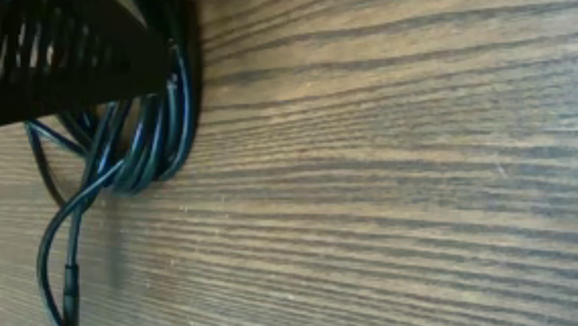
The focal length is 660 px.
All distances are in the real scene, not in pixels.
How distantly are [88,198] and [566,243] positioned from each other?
0.213m

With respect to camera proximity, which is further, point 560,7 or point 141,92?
point 141,92

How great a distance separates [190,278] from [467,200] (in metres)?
0.132

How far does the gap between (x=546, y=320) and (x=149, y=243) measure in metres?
0.174

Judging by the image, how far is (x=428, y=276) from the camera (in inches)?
7.28

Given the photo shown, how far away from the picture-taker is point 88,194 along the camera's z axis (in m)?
0.297

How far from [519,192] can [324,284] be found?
2.89 inches

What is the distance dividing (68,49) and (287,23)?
71mm

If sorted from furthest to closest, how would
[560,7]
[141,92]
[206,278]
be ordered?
[206,278] > [141,92] > [560,7]

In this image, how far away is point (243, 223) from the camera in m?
0.240

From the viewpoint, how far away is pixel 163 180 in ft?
0.894

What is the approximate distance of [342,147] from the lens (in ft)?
0.659

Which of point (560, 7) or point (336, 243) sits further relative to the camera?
point (336, 243)

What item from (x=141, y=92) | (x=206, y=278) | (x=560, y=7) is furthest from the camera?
(x=206, y=278)

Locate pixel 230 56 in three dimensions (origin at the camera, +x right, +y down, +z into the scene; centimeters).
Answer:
(-2.1, -3.8, 23.4)

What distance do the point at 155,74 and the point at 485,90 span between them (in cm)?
9.8

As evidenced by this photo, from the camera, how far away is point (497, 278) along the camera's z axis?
0.170 m

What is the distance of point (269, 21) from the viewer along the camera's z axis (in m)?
0.217

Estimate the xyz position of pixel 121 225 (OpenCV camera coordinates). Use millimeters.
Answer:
(-79, 29, 304)

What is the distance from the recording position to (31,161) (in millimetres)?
373

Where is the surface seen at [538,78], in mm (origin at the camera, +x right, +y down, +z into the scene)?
(56, -20, 157)

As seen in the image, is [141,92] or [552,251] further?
[141,92]

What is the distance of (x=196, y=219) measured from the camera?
25.9cm
